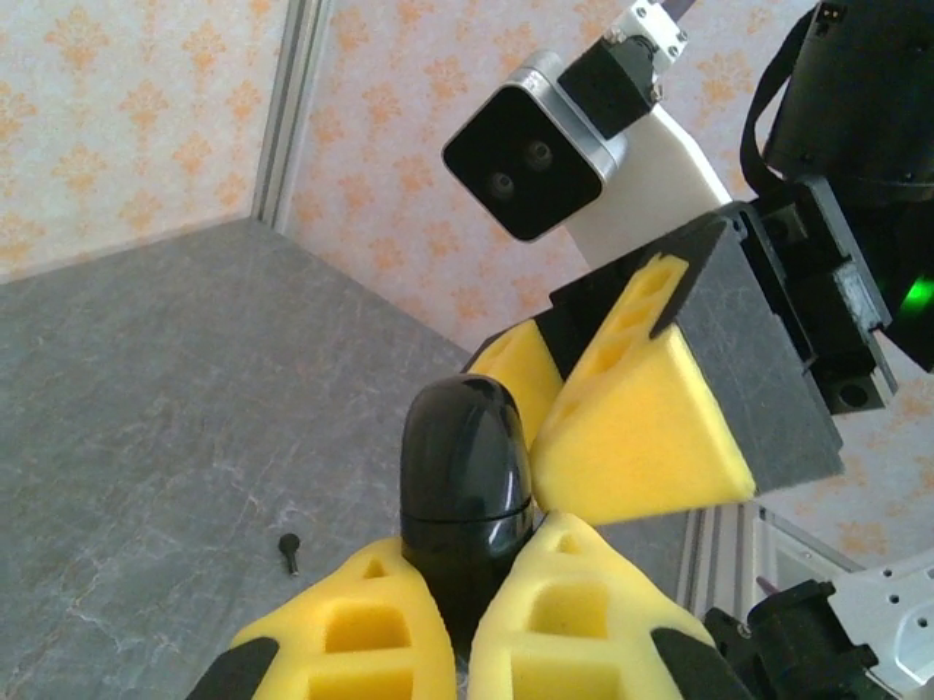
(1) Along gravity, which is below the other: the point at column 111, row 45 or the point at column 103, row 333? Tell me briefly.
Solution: The point at column 103, row 333 is lower.
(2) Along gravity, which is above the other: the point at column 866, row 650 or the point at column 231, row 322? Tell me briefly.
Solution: The point at column 866, row 650 is higher.
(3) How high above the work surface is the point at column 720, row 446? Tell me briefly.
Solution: Its height is 35.8 centimeters.
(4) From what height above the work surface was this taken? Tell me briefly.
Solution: The camera is at 41.0 centimeters.
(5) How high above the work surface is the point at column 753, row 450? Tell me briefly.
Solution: It's 35.8 centimeters up.
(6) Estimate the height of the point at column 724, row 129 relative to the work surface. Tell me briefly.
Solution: Its height is 36.3 centimeters.
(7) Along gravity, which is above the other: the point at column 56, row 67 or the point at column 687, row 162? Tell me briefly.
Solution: The point at column 687, row 162 is higher.
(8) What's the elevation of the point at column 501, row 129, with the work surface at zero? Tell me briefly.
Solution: Its height is 37.4 centimeters.
